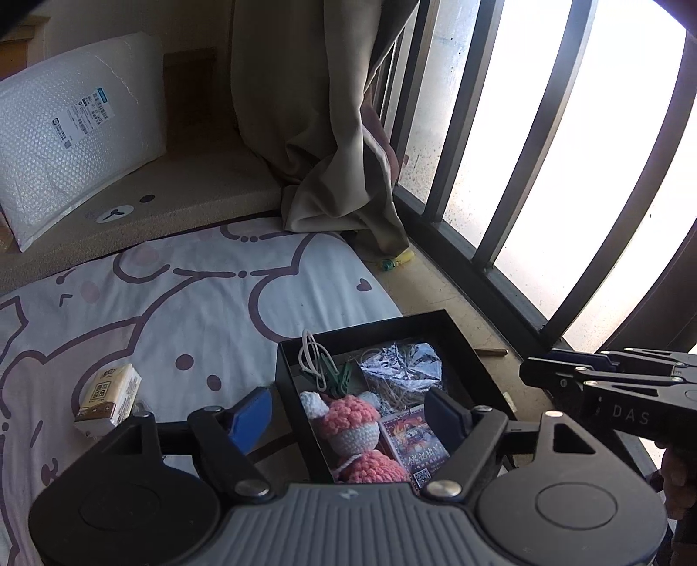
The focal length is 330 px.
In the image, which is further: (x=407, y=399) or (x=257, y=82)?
(x=257, y=82)

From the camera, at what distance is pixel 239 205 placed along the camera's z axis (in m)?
0.479

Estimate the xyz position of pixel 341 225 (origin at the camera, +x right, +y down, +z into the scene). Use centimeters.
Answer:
(-0.8, -15.3, 53.2)

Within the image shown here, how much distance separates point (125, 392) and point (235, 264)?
241mm

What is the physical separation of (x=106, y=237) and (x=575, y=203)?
64.8 centimetres

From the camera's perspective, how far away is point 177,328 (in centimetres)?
34.9

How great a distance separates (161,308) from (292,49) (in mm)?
445

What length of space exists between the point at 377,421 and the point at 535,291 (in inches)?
11.82

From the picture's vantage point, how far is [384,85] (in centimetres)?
47.6

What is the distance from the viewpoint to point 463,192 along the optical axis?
464mm

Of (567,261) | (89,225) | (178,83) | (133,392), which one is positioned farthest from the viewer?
(178,83)

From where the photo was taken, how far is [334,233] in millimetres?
536

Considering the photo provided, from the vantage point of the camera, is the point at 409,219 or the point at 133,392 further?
the point at 409,219

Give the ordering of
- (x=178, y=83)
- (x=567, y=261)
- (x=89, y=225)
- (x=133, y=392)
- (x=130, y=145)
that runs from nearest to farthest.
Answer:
1. (x=133, y=392)
2. (x=567, y=261)
3. (x=89, y=225)
4. (x=130, y=145)
5. (x=178, y=83)

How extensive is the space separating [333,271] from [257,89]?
41.4 centimetres

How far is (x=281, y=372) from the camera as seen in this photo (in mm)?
293

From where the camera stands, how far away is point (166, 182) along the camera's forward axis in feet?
1.576

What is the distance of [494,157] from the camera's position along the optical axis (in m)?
0.388

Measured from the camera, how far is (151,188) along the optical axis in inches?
18.25

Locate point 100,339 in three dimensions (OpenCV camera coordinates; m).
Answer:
(-0.301, 0.028, 0.314)

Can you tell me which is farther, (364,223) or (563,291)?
(364,223)

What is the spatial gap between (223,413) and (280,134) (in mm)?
596

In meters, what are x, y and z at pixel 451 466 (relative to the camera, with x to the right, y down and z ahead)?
(0.024, 0.035, 0.068)
